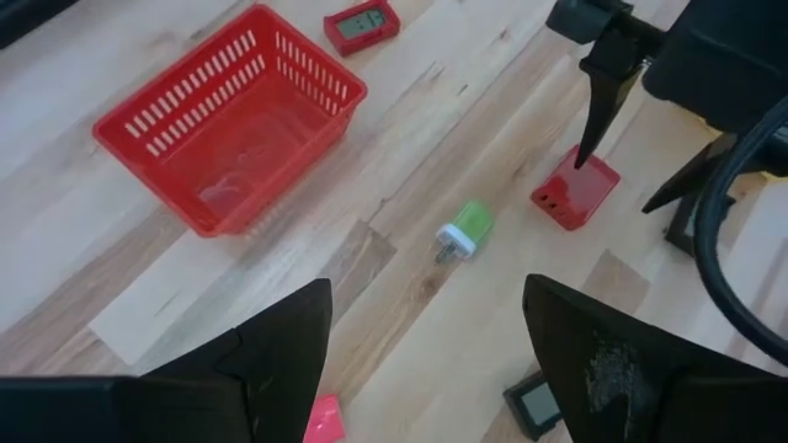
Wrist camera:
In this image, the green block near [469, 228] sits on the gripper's right.
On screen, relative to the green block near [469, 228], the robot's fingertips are lower.
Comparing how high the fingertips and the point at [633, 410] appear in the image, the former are higher.
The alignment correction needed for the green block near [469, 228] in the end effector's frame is 0.04 m right and 0.05 m down.
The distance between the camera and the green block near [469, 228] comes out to 0.30 m.
